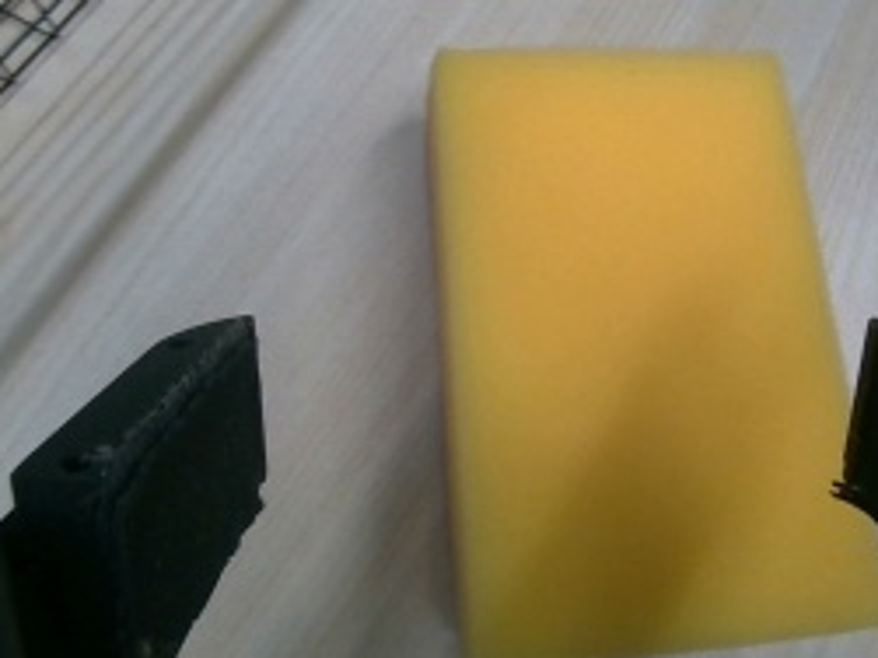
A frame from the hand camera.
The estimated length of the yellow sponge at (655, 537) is 106 mm.
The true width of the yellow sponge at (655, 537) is 70 mm.
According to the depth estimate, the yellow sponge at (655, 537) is 123 mm from the camera.
